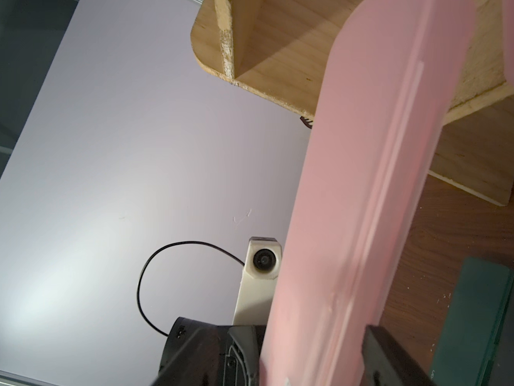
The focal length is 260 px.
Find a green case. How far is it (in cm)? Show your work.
Pixel: (471, 330)
Edges: (442, 330), (496, 344)
Apparent size = sqrt((496 - 442)^2 + (344 - 330)^2) = 56 px
Actual size ≈ 7.2 cm
Distance = focal length * actual size / apparent size = 260 * 7.2 / 56 = 33.4 cm
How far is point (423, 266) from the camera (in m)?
0.497
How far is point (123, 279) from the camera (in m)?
0.659
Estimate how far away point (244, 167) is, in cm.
71.0
